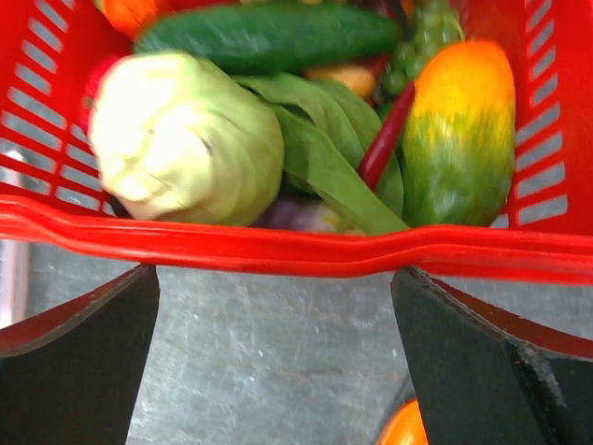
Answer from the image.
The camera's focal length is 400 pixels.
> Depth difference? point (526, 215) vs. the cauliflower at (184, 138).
Roughly 4.9 cm
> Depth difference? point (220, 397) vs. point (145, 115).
Roughly 20.2 cm
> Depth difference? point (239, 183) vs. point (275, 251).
Roughly 4.4 cm
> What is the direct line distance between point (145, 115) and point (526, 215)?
Roughly 19.6 cm
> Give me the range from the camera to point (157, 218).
Roughly 18.1 cm
